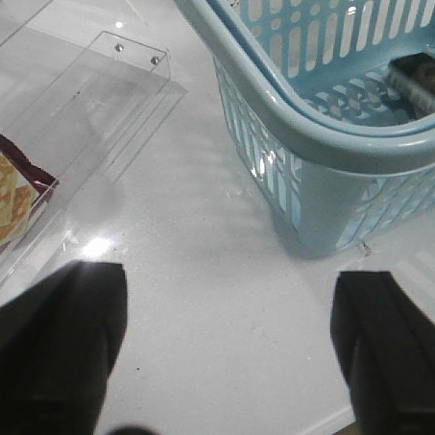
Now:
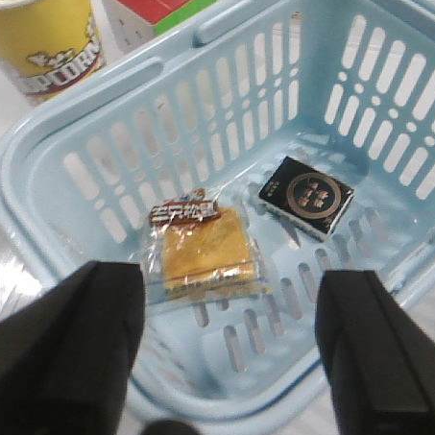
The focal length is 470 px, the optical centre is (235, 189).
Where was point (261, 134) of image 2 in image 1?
[391, 33]
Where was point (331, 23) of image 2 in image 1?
out of view
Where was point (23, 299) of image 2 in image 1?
[139, 136]
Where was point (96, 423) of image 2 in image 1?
on the gripper
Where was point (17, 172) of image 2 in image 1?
out of view
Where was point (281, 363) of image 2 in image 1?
[378, 230]
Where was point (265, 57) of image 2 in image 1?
out of view
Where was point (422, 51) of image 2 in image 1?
out of view
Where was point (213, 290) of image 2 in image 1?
hidden
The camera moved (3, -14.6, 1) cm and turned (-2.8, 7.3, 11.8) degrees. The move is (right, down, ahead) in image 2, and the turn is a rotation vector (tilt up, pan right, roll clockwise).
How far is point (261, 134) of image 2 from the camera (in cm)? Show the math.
Same point in image 1: (391, 33)
Lens distortion: small
Corrected for the turn = (391, 33) rotated by (2.8, -7.3, -11.8) degrees = (293, -10)
Disparity in y = -10 - 134 = -144 px
Pixels from centre = -10 - 189 = -199 px
Depth = (focal length × move down - pixels from centre × move ahead) / disparity = (470 × (-14.6) - (-199) × 1) / (-144) = (-6862 - (-199)) / (-144) = -6663 / (-144) = 46.3 cm
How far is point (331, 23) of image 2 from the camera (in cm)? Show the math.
Same point in image 1: out of view, so can't triangulate
Depth by eye ≈ 38.7 cm
